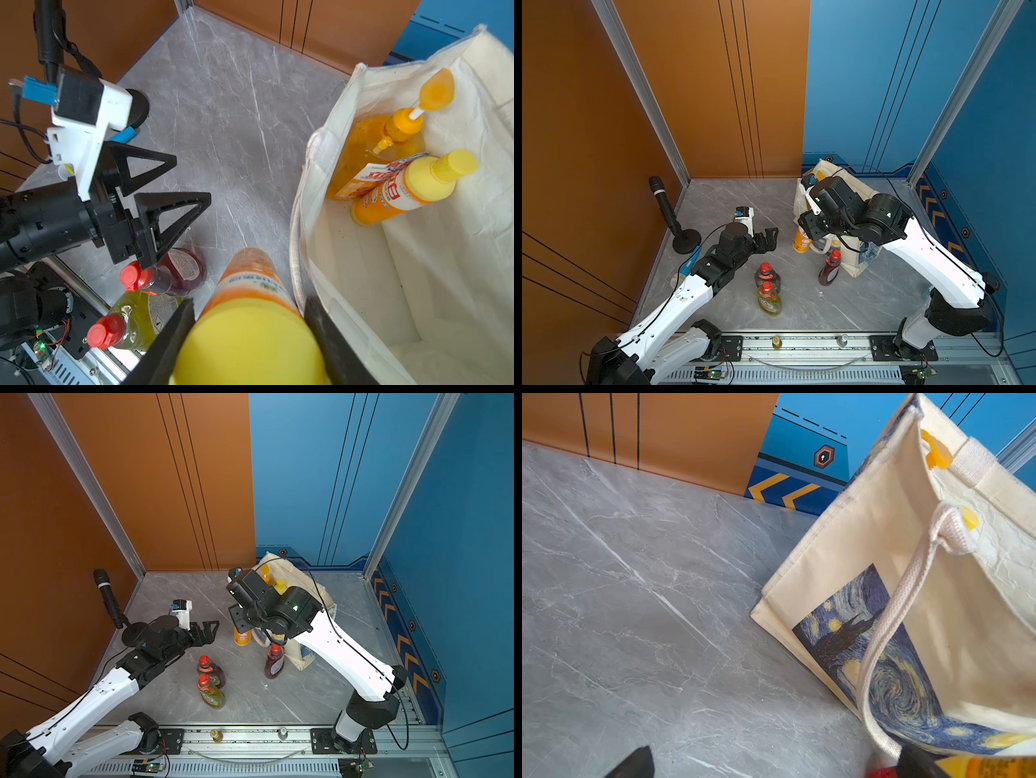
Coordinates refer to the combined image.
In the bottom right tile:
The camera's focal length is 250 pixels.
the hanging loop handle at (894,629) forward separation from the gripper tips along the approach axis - 10.2 centimetres
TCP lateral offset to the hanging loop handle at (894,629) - right 8.6 centimetres
